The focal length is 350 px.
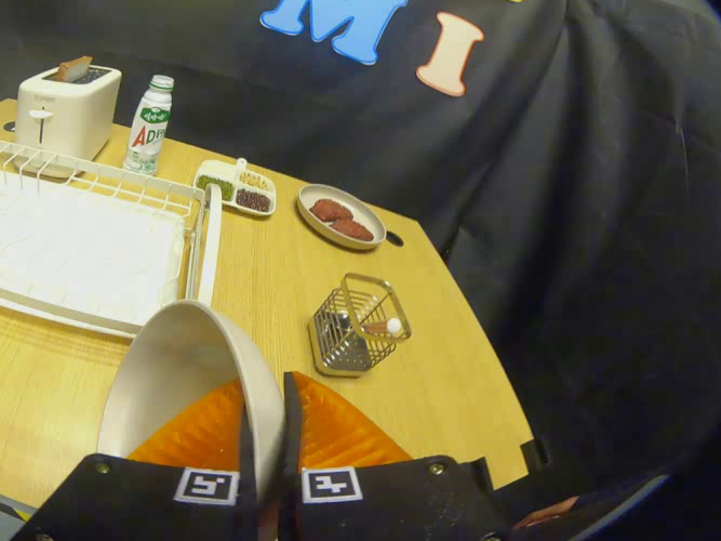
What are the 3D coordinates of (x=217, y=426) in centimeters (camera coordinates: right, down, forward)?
(-4.1, 5.8, 9.5)

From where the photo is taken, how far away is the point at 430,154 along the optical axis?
3.288 ft

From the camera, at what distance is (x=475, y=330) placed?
0.607m

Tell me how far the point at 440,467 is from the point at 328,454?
3.2 cm

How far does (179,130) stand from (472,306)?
106.0 centimetres

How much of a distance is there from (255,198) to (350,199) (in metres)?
0.225

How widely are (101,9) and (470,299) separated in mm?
1408

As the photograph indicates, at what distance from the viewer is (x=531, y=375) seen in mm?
951

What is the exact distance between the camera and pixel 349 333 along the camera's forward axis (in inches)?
14.22

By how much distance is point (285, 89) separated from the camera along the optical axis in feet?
2.444

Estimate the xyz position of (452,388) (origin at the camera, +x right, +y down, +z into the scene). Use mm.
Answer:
(135, 187, 459)

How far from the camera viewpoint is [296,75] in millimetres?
728

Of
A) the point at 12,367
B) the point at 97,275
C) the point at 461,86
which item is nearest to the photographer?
the point at 12,367

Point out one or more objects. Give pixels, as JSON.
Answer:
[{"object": "white wire dish rack", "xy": [30, 231]}, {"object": "small wire basket", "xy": [357, 326]}, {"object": "cream round ceramic plate", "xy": [182, 370]}]

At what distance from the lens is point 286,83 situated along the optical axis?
0.735 m

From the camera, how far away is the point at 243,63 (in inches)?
25.95

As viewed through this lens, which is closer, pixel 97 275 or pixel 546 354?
pixel 97 275
